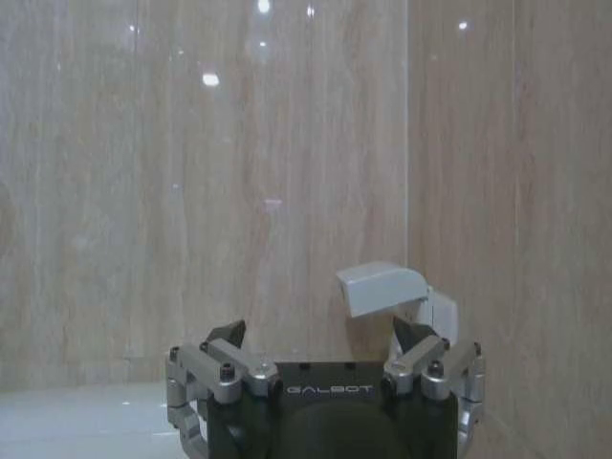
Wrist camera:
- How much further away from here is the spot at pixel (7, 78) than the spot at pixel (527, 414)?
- About 155 mm.
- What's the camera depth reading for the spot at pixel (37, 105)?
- About 478 mm.
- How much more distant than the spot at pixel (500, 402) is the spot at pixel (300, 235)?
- About 157 mm.
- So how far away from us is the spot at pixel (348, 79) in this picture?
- About 547 mm.
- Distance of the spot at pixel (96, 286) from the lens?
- About 468 mm.
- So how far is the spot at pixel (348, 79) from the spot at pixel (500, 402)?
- About 428 mm.
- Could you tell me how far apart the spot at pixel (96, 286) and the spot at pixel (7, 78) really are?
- About 278 mm.
